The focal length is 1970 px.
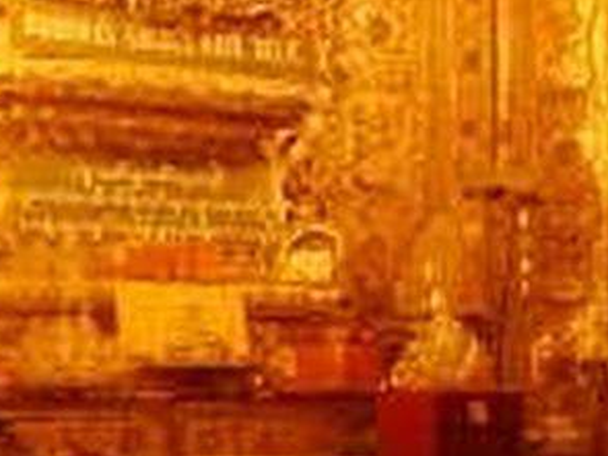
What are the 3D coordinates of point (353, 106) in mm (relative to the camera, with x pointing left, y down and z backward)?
(-224, -550, -8905)

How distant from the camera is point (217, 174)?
8.45m

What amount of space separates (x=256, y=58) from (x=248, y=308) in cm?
103

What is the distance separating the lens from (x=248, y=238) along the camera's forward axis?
8.48m

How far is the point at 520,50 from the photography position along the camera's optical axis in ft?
29.9

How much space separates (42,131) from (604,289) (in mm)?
2666

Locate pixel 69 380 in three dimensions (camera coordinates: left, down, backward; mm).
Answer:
(876, 569, -7363)

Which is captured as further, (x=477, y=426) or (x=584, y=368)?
(x=584, y=368)

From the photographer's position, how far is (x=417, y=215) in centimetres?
894

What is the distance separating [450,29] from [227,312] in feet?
6.77

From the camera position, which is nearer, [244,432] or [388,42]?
[244,432]

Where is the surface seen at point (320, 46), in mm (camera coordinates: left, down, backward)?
(-74, -808, -8776)

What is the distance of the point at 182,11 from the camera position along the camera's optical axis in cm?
803

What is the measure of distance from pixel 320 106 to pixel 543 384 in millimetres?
1571

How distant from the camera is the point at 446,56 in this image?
9060mm

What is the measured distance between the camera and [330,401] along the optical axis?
24.5 feet

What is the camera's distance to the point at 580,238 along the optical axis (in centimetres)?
892

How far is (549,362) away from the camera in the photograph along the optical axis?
875 cm

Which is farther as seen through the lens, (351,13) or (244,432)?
(351,13)

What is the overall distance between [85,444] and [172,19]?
6.40ft

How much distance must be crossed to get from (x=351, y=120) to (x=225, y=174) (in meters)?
0.74
